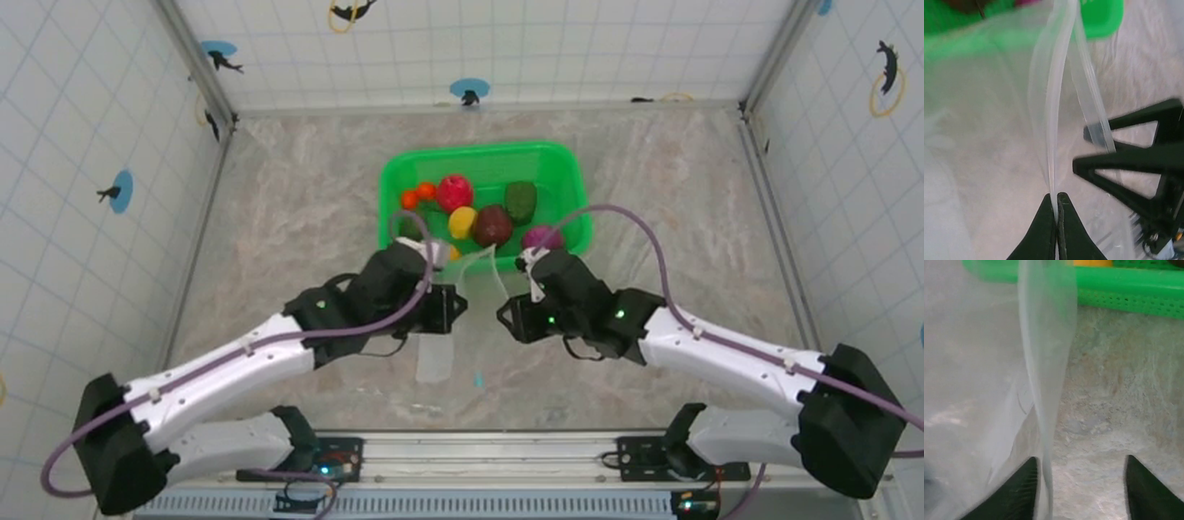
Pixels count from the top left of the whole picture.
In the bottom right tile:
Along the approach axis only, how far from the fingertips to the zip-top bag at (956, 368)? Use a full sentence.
In the gripper's forward direction, the gap from the tips to the zip-top bag at (956, 368) measures 22.9 centimetres.

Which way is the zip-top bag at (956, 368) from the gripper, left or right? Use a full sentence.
Relative to the end effector, the zip-top bag at (956, 368) falls on the left.

